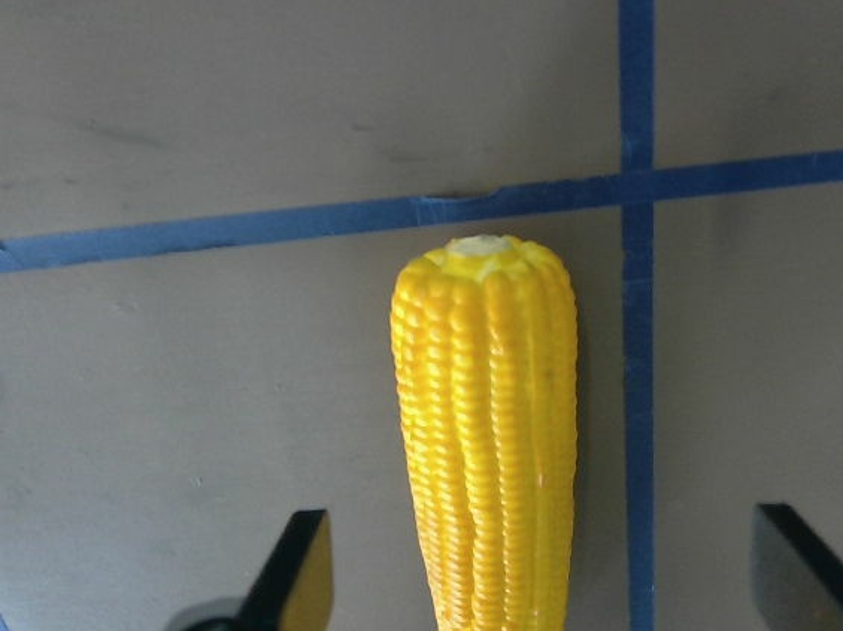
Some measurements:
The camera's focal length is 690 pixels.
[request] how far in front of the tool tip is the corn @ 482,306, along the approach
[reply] about 20 millimeters
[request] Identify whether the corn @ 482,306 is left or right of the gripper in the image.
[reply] left
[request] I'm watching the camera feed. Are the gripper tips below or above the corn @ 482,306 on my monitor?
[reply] below
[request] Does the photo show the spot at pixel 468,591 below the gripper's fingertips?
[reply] yes
